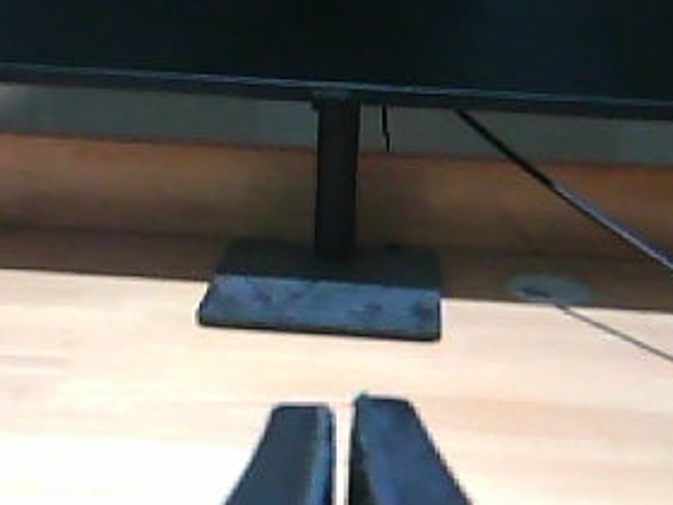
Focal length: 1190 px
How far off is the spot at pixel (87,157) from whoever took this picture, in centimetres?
100 cm.
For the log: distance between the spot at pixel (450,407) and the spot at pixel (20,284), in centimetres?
34 cm.
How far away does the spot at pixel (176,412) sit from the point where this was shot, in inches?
28 in.
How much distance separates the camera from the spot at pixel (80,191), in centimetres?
101 cm.
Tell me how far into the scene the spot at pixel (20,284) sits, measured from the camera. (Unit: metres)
0.88 m.
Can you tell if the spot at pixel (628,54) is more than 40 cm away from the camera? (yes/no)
Yes.
